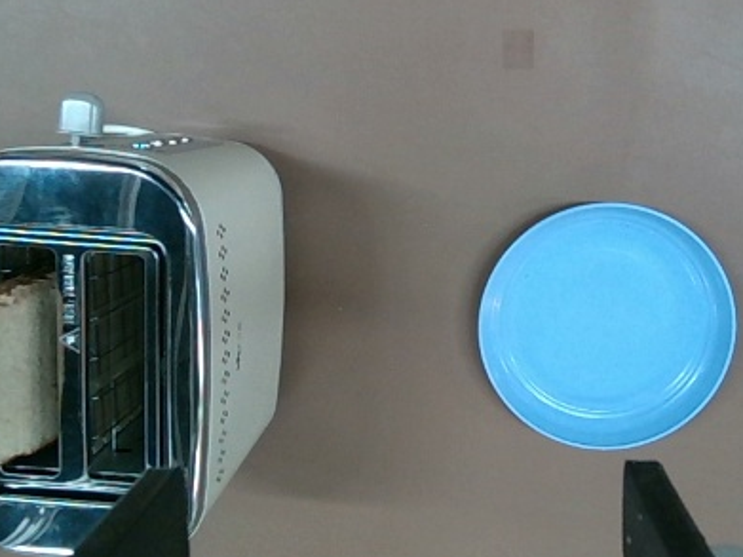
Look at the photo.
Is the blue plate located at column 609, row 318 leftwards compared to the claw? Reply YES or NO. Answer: NO
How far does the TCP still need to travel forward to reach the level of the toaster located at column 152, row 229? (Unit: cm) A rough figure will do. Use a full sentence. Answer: The remaining forward travel before the fingers are even with the toaster located at column 152, row 229 is 25 cm.
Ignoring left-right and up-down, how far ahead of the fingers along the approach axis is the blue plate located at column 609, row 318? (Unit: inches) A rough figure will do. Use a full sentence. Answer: Looking down the gripper's axis, the fingertips are behind the blue plate located at column 609, row 318 by 16 in.
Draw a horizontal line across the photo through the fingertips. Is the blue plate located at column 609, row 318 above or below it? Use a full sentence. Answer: In the photo, the blue plate located at column 609, row 318 is above the fingertips.
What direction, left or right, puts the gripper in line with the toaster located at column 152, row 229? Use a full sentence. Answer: With the gripper as reference, the toaster located at column 152, row 229 sits to the left.
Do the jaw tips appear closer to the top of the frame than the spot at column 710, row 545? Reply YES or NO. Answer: YES.
